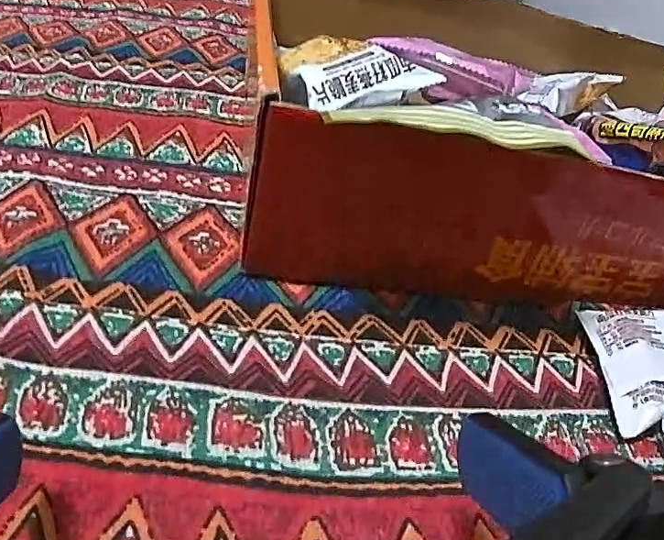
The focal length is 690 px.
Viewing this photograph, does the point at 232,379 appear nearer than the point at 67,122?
Yes

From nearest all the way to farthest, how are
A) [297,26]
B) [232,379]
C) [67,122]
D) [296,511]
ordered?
[296,511] < [232,379] < [67,122] < [297,26]

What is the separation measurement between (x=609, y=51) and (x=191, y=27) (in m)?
0.295

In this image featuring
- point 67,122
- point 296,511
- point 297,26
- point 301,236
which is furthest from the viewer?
point 297,26

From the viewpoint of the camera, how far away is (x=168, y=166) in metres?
0.298

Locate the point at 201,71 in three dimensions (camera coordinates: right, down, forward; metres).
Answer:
(-0.076, -0.118, 0.389)

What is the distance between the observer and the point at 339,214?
0.233 metres

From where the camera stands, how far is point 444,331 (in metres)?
0.251

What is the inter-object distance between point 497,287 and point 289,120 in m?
0.109

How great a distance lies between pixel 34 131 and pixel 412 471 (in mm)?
231

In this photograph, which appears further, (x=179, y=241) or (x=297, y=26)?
(x=297, y=26)

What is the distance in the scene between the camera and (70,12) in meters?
0.436

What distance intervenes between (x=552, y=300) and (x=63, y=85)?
0.878ft

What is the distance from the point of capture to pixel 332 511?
7.09 inches

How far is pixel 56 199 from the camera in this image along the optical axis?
261 mm

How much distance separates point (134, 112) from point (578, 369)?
244mm

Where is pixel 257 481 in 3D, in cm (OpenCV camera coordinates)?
(-1.9, 5.8, 18.2)

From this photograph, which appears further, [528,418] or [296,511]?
[528,418]

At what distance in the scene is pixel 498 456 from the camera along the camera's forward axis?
130mm

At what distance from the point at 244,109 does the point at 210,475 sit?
22.8 cm

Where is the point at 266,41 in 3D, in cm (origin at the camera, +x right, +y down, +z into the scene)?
(-2.3, -8.5, 24.4)

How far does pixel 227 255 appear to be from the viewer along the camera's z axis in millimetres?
258

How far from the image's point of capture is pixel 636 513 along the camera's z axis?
0.090m
